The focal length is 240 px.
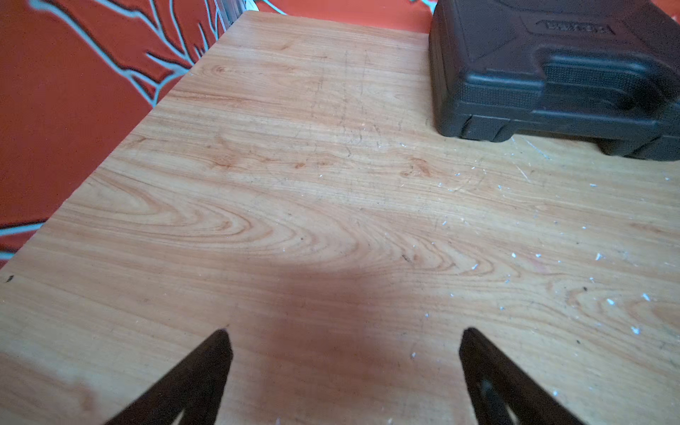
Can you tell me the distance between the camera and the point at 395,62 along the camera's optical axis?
1.018 ft

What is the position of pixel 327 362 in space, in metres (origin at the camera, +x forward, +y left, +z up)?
(0.143, 0.010, -0.089)

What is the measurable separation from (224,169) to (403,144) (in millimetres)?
172

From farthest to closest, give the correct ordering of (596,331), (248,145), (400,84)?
(400,84)
(248,145)
(596,331)

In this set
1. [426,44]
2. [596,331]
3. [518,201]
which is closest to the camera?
[596,331]

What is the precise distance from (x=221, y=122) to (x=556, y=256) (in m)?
0.32

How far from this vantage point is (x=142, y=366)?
0.464ft

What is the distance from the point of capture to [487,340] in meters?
0.08

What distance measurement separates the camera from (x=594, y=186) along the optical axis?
0.21 metres

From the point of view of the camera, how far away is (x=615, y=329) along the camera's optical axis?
15.5 centimetres

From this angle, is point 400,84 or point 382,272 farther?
point 400,84

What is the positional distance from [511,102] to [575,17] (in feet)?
0.46

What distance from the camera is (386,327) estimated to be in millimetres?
154

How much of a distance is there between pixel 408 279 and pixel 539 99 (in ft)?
0.56

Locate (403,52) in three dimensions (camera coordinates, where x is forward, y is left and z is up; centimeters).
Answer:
(32.1, -8.0, 19.2)

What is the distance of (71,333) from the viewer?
15.0cm

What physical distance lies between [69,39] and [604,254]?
46.1 cm

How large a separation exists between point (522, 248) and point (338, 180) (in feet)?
0.50

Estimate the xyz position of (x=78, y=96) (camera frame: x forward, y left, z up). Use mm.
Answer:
(213, 238, 91)

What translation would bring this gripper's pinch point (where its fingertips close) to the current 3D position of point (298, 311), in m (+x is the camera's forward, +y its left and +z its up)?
(0.063, 0.030, -0.015)

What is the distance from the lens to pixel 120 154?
22.8 cm

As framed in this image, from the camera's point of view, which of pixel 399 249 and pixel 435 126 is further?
pixel 435 126

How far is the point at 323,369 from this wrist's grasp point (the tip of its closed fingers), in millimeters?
63

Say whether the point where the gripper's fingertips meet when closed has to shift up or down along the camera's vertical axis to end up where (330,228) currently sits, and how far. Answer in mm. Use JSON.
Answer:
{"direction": "up", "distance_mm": 33}

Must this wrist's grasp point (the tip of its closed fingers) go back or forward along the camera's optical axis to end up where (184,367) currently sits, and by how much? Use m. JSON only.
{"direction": "back", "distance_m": 0.021}

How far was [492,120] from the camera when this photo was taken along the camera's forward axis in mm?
211

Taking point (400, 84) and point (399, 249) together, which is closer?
point (399, 249)
